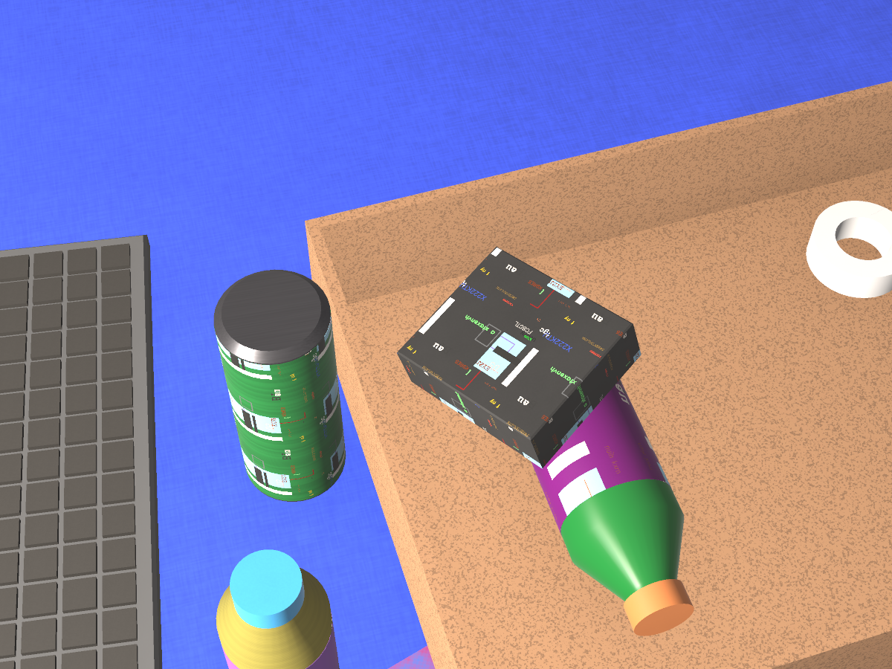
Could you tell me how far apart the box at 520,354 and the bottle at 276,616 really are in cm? 17.9 centimeters.
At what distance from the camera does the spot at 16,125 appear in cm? 88.1 centimeters.
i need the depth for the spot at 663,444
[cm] 74.0 centimeters.
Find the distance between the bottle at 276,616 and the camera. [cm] 57.4 centimeters.
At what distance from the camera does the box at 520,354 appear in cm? 67.2 centimeters.
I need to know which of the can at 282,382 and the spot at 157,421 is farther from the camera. The spot at 157,421.
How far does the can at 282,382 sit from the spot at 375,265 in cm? 15.8 centimeters.
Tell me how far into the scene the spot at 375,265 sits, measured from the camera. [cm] 77.3 centimeters.
